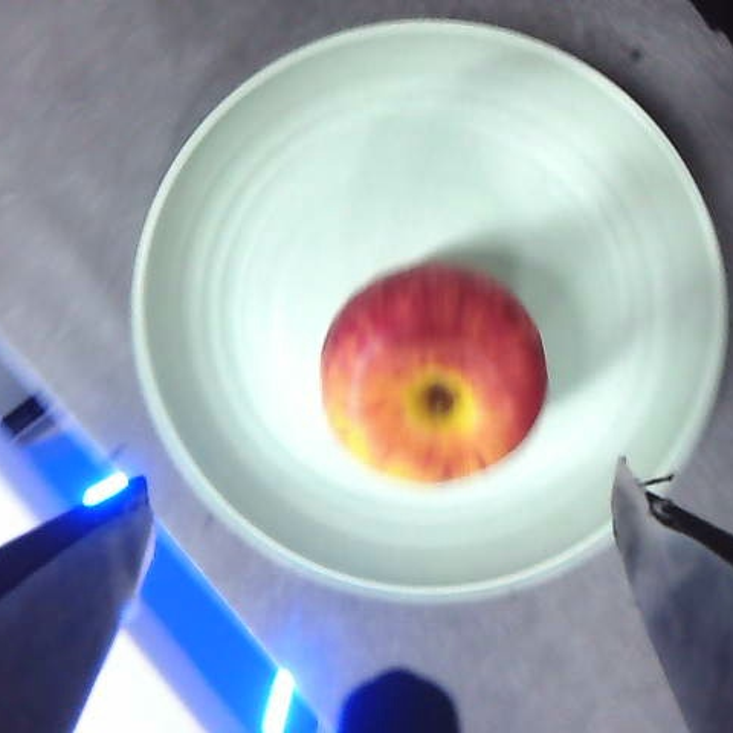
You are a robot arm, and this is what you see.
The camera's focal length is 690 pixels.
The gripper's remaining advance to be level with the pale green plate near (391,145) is 14cm.
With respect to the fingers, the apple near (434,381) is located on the right.
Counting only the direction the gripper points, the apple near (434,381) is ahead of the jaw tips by 7cm.
